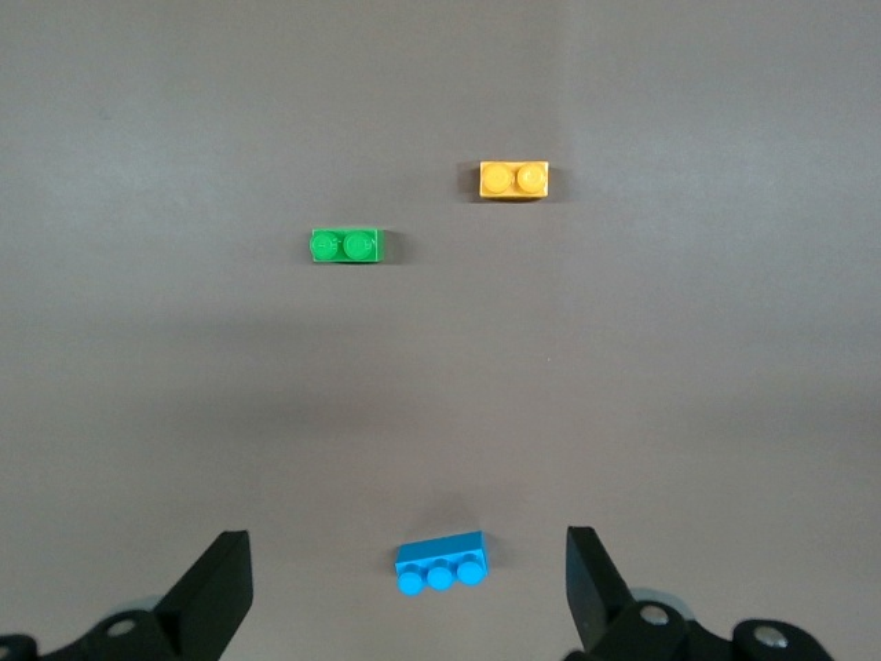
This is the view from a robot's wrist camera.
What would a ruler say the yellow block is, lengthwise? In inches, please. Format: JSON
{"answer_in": 2.4}
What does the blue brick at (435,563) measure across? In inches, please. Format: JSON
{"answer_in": 2.2}
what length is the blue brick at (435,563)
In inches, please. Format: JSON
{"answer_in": 3.8}
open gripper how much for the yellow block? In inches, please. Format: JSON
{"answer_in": 1.4}
